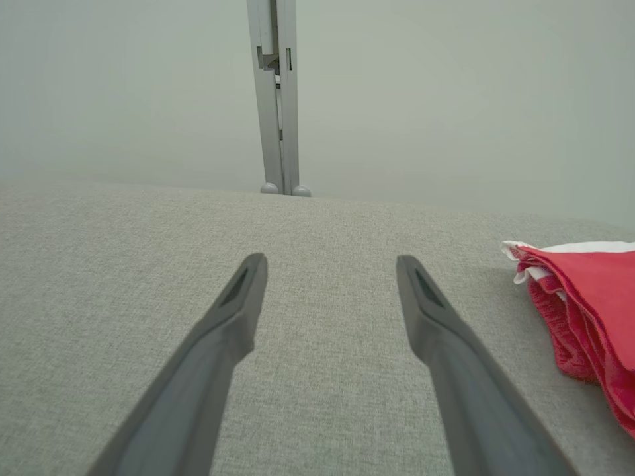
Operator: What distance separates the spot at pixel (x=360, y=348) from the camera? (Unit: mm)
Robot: roughly 217 mm
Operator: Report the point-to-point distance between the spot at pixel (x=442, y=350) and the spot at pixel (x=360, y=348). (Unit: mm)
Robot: roughly 150 mm
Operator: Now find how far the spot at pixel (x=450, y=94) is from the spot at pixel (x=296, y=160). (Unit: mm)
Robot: roughly 315 mm
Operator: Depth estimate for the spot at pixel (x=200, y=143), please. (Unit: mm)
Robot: roughly 682 mm
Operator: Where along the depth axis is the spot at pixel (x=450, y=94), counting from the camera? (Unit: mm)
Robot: roughly 576 mm
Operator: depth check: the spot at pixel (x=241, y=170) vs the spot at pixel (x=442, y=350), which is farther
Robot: the spot at pixel (x=241, y=170)
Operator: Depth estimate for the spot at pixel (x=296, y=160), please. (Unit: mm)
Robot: roughly 686 mm
